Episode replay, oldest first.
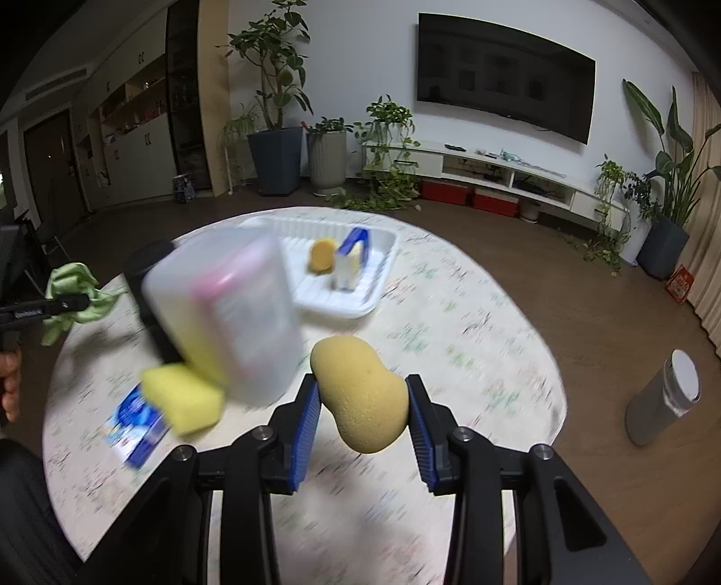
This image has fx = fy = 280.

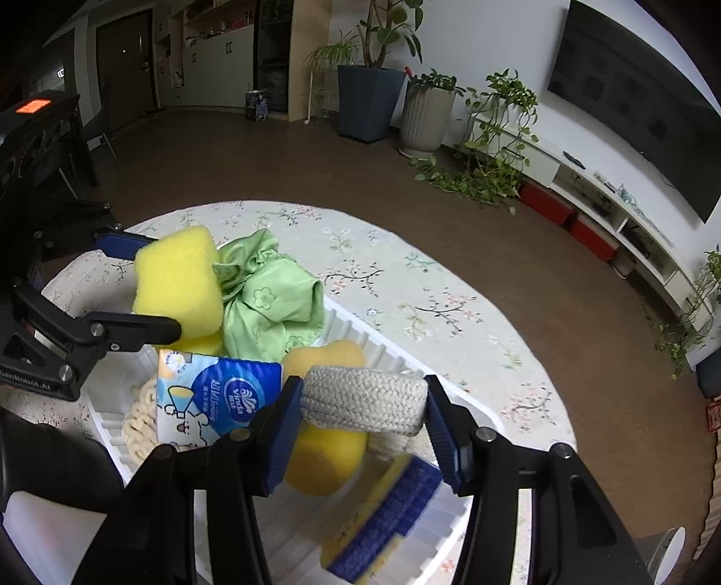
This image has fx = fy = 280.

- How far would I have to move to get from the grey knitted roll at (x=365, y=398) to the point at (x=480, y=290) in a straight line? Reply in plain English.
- About 932 mm.
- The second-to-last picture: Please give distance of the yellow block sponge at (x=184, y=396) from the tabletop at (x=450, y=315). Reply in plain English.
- Around 285 mm.
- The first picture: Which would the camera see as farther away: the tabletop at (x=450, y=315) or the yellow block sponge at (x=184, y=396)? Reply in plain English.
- The tabletop is deeper.
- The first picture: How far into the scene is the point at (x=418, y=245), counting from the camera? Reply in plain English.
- About 432 mm from the camera.
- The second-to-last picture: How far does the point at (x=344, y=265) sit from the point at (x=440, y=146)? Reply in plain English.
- approx 1802 mm
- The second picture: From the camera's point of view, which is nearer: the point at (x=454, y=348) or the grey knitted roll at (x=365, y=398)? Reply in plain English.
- That's the grey knitted roll at (x=365, y=398).
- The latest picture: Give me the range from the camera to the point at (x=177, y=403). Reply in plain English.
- The camera is 116 mm from the point at (x=177, y=403).
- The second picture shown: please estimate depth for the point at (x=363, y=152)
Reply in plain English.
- Close to 1487 mm.
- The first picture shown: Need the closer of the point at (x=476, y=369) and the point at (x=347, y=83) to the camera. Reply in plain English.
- The point at (x=476, y=369), I think.
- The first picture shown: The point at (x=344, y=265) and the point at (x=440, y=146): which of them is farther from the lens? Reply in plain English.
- The point at (x=440, y=146) is further.
